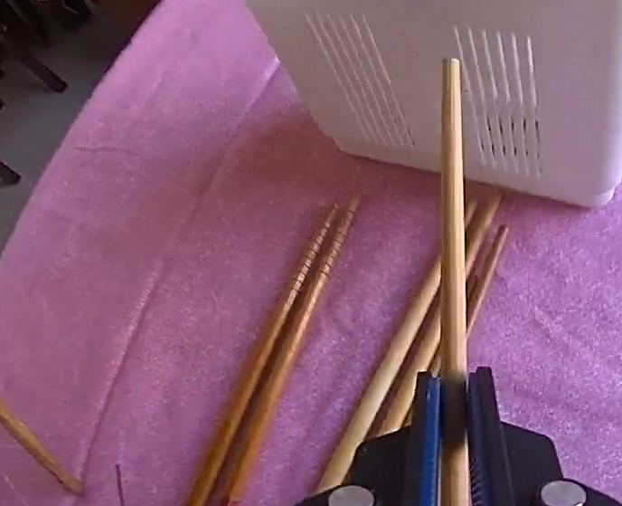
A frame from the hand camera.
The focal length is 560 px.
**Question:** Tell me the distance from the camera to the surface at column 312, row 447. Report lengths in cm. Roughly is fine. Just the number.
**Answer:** 21

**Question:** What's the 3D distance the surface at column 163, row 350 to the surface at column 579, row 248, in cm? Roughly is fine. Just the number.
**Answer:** 19

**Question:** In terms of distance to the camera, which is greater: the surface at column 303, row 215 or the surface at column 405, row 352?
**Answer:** surface at column 303, row 215

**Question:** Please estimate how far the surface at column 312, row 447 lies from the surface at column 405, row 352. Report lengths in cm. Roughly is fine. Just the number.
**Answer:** 5

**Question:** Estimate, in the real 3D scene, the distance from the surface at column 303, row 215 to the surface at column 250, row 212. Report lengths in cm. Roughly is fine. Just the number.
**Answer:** 3

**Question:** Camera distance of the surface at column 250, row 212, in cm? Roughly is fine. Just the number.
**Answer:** 27

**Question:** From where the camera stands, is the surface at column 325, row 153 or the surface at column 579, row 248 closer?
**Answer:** surface at column 579, row 248

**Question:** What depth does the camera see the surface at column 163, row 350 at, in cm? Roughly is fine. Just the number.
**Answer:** 26

